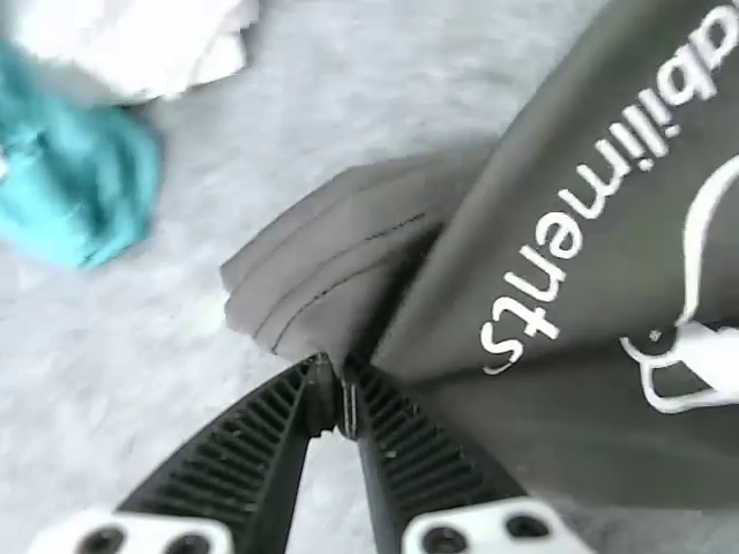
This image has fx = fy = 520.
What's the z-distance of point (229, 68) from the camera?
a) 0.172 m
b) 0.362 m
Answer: a
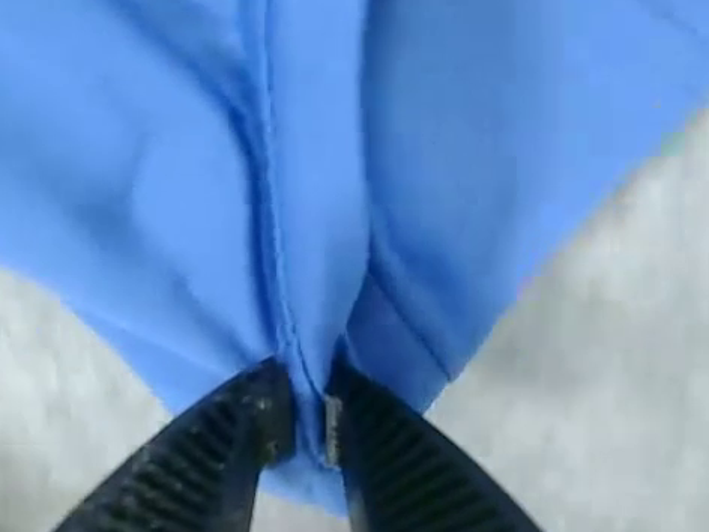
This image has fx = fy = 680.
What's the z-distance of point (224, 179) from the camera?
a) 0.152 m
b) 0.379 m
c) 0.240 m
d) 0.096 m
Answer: a
